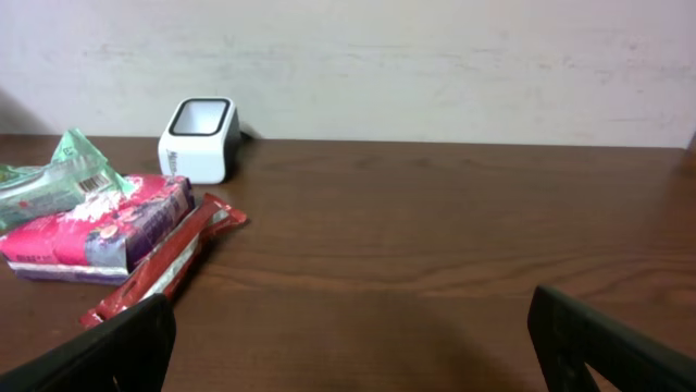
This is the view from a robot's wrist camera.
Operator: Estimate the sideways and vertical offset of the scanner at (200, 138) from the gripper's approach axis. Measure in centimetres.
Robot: Left: 18.8 centimetres; down: 5.2 centimetres.
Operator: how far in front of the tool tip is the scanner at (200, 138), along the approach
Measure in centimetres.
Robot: 36.9 centimetres.
